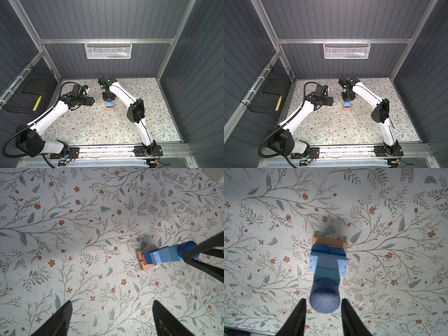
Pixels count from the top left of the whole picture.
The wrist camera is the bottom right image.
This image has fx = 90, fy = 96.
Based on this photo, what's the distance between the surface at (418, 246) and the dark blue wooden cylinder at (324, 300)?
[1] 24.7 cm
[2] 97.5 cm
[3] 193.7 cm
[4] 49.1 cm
1
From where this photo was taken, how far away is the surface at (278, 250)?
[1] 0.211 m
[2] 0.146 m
1
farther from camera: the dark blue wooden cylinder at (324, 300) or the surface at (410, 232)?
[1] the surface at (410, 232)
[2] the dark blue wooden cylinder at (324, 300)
1
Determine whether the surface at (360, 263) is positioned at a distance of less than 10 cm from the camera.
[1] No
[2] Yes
1
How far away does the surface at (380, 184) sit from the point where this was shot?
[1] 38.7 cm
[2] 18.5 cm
2
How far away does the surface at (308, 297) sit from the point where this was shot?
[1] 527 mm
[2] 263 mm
2
